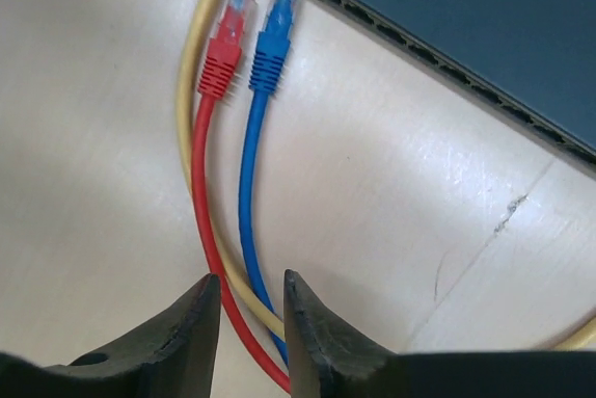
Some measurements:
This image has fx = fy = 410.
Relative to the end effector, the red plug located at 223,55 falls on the left.
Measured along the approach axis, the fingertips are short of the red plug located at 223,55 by 8.1 centimetres.
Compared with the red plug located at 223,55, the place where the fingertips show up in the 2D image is lower.
